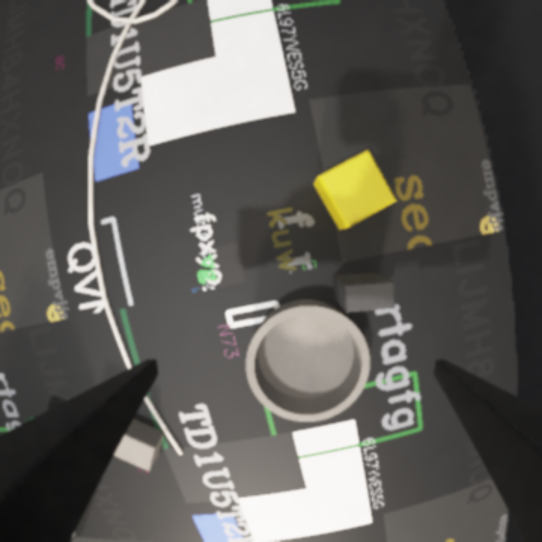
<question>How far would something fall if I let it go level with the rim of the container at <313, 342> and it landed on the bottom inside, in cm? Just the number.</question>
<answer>2</answer>
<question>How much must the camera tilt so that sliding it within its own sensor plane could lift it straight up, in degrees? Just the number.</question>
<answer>84</answer>
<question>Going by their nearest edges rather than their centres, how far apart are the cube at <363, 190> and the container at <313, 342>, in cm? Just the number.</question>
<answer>5</answer>
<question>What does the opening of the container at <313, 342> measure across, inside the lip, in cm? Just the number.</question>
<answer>6</answer>
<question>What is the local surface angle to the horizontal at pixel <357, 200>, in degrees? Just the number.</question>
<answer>0</answer>
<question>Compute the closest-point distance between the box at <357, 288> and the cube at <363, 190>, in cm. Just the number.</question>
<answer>3</answer>
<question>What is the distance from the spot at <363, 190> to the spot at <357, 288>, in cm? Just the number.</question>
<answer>6</answer>
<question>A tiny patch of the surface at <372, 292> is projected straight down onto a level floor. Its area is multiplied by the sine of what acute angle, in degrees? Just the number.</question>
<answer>89</answer>
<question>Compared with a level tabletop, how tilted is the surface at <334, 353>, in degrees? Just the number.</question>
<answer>0</answer>
